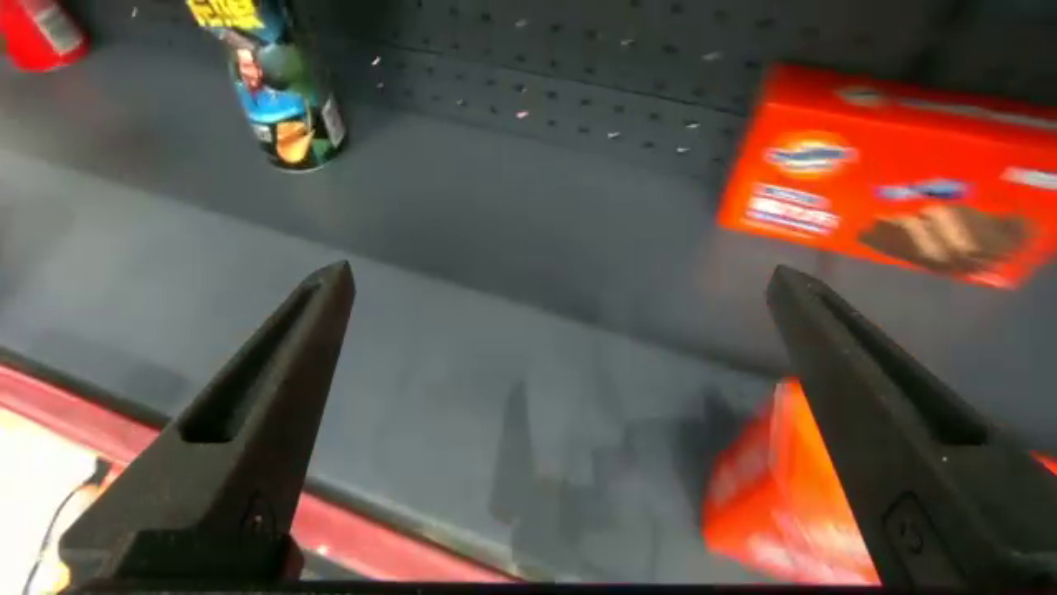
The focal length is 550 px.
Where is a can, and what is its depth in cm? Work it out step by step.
Position in the image: (284, 91)
Edges: (237, 92), (309, 55)
Apparent size = √((309 - 237)² + (92 - 55)²) = 81 px
Real size ≈ 5.7 cm
Distance from the camera = focal length · real size / apparent size = 550 · 5.7 / 81 = 38.7 cm
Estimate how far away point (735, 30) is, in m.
0.345
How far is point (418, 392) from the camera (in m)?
0.323
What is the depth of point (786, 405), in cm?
20.8
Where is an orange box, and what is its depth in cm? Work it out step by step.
Position in the image: (897, 174)
Edges: (883, 262), (912, 87)
Apparent size = √((912 - 883)² + (262 - 87)²) = 177 px
Real size ≈ 11.5 cm
Distance from the camera = focal length · real size / apparent size = 550 · 11.5 / 177 = 35.7 cm
